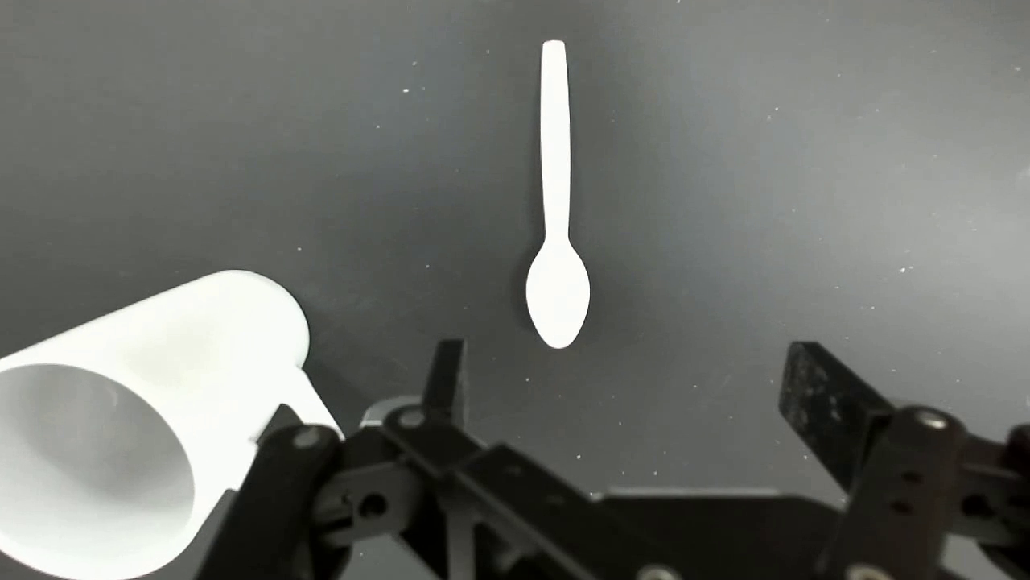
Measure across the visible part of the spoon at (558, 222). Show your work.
Actual size: about 14.8 cm
Edges: (558, 40), (558, 348)
Size in the image = 348 - 40 = 308 px
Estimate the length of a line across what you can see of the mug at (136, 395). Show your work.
Actual size: about 8.7 cm
Edges: (105, 315), (193, 536)
Size in the image = sqrt((193 - 105)^2 + (536 - 315)^2) = 238 px
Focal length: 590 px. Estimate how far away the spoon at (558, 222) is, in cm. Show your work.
Distance from the camera = focal length * actual size / size in the image = 590 * 14.8 / 308 = 28.4 cm
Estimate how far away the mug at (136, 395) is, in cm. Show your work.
Distance from the camera = focal length * actual size / size in the image = 590 * 8.7 / 238 = 21.6 cm
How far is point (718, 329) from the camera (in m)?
0.314
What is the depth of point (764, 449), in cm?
33.7
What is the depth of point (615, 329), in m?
0.315
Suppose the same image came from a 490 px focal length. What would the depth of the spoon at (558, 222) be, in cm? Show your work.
Distance from the camera = focal length * actual size / size in the image = 490 * 14.8 / 308 = 23.5 cm
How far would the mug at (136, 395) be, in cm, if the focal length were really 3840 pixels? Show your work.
Distance from the camera = focal length * actual size / size in the image = 3840 * 8.7 / 238 = 140.4 cm
